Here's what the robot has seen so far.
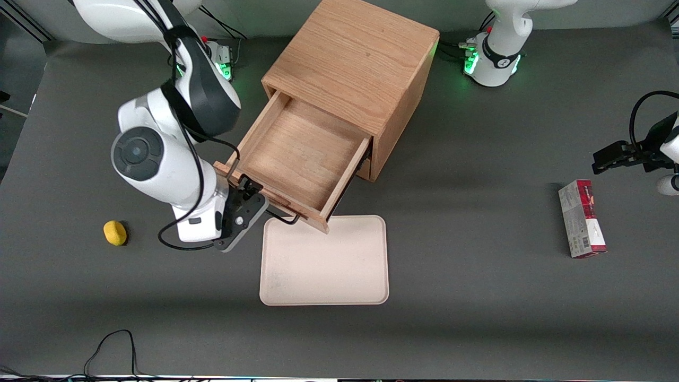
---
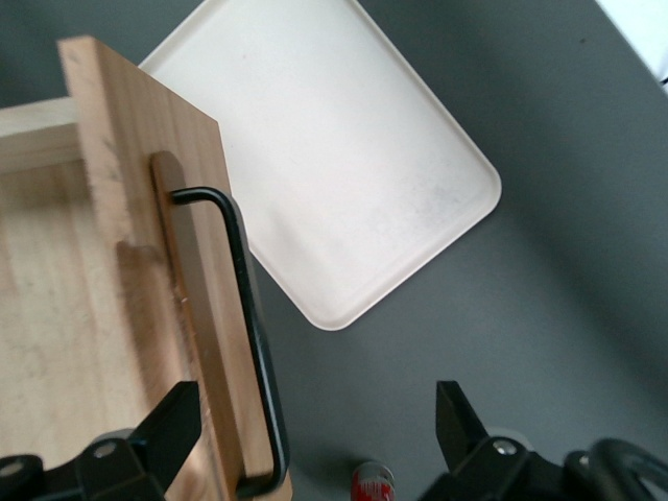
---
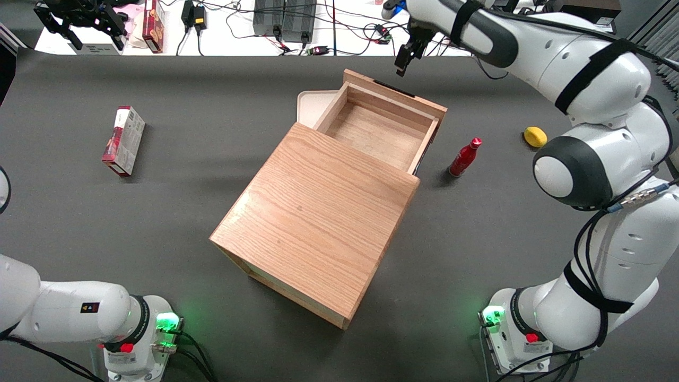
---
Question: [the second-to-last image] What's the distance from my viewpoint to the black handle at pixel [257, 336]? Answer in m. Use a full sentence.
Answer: The z-distance from the camera to the black handle at pixel [257, 336] is 0.21 m.

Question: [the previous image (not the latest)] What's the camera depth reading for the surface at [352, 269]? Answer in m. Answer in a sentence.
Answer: The camera's distance to the surface at [352, 269] comes out to 0.47 m.

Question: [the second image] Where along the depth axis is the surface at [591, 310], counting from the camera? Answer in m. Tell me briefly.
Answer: The surface at [591, 310] is at a depth of 0.45 m.

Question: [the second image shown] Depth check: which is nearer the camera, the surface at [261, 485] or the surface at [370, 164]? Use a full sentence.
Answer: Depth-wise, of the surface at [261, 485] and the surface at [370, 164], the nearer is the surface at [261, 485].

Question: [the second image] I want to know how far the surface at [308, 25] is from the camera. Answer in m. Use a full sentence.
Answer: From where the picture was taken, the surface at [308, 25] is about 0.44 m away.

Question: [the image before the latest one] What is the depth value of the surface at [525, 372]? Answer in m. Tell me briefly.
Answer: The depth of the surface at [525, 372] is 0.47 m.

